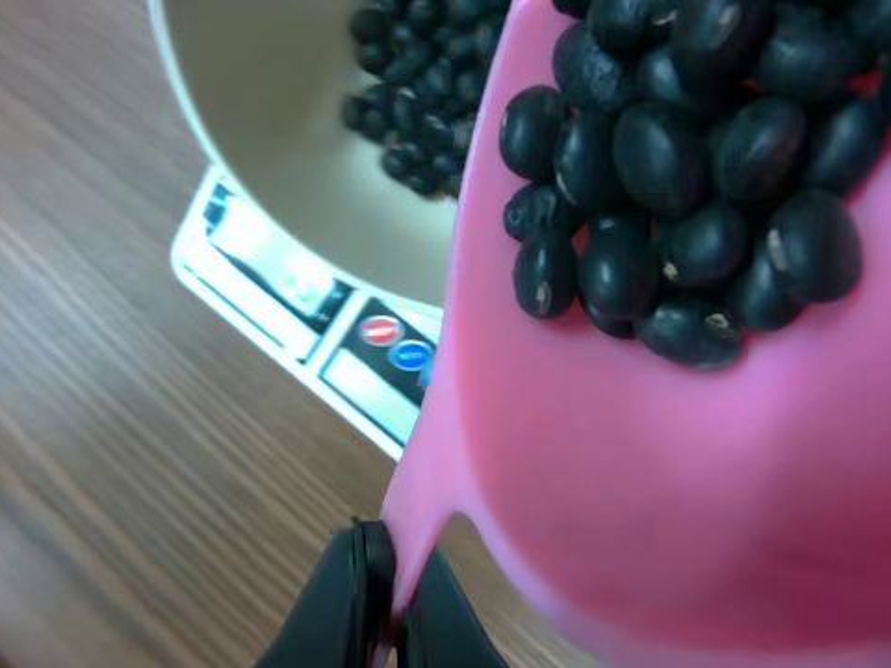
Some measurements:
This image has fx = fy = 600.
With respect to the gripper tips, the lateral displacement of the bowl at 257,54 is 35 millimetres left.
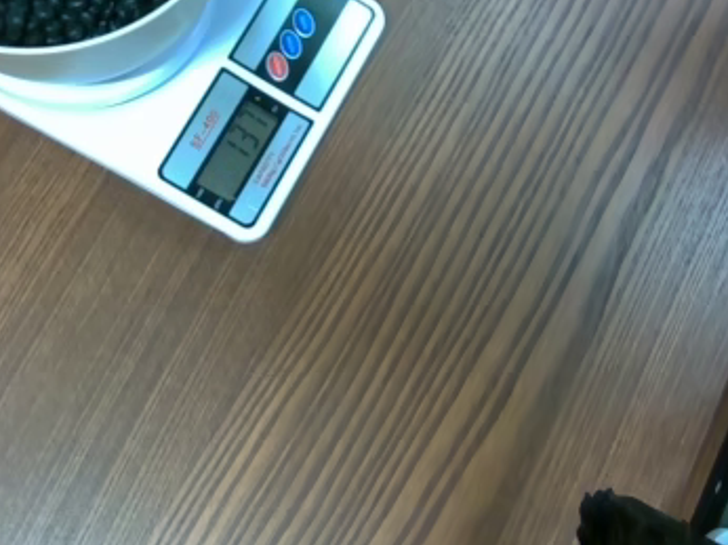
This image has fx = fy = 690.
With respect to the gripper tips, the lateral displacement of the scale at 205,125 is 38 millimetres left.
